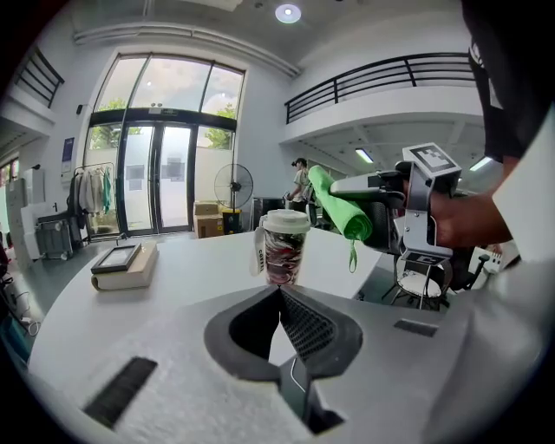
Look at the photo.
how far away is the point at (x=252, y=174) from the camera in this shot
That's 3.1 m.
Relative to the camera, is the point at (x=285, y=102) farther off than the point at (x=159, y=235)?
yes
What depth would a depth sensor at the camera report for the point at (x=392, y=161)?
3.6 m or so.
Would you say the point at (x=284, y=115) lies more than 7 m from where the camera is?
no
